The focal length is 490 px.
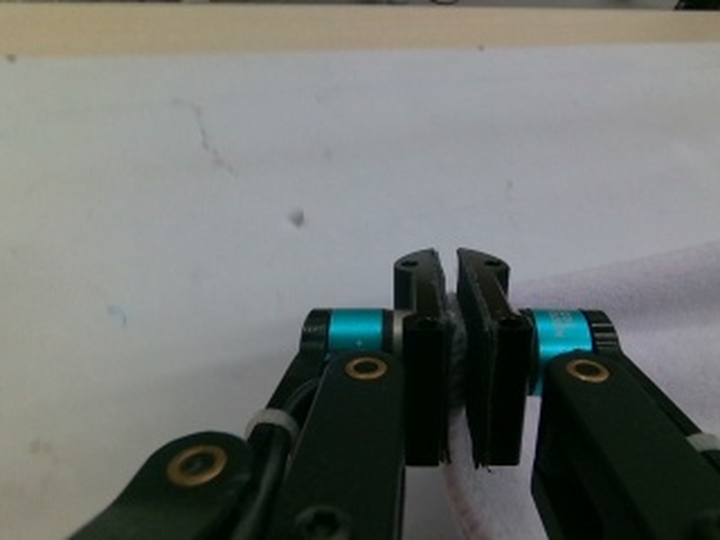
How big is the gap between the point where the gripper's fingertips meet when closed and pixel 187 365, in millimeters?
67

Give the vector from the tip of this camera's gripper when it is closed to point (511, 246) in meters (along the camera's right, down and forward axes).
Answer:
(0.035, -0.016, 0.057)

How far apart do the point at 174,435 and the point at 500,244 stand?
11.7 cm

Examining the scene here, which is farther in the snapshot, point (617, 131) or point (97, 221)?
point (617, 131)

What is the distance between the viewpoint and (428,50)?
0.768 feet

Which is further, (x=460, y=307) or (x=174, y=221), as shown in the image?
(x=174, y=221)

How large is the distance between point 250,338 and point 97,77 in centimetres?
12.3

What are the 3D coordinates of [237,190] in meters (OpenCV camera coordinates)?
(-0.040, -0.026, 0.166)

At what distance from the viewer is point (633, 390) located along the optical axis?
64 millimetres

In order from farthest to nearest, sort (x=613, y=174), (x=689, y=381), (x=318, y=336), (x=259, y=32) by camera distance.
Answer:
(x=259, y=32) > (x=613, y=174) > (x=689, y=381) > (x=318, y=336)

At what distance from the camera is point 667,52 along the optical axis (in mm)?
278

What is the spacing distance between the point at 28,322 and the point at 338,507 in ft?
0.38

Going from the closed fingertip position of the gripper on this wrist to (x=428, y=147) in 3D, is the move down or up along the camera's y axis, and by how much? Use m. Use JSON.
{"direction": "up", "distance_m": 0.056}

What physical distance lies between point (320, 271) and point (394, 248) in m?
0.03

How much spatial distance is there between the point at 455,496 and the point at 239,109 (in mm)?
155

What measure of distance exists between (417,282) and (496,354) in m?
0.02

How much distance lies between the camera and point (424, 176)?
0.18 m

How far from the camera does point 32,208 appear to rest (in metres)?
0.15

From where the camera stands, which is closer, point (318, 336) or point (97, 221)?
point (318, 336)

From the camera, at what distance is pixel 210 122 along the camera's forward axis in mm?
183

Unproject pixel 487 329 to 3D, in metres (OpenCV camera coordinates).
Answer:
(0.021, 0.010, 0.078)

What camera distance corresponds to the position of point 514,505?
0.10 metres

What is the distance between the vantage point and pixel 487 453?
0.263 feet

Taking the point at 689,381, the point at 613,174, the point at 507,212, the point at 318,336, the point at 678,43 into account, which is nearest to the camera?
the point at 318,336

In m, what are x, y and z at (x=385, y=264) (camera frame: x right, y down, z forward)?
(0.009, -0.002, 0.157)

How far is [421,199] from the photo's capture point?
176mm

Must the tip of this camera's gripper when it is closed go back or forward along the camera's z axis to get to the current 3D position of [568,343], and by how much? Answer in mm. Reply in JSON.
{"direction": "back", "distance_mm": 34}
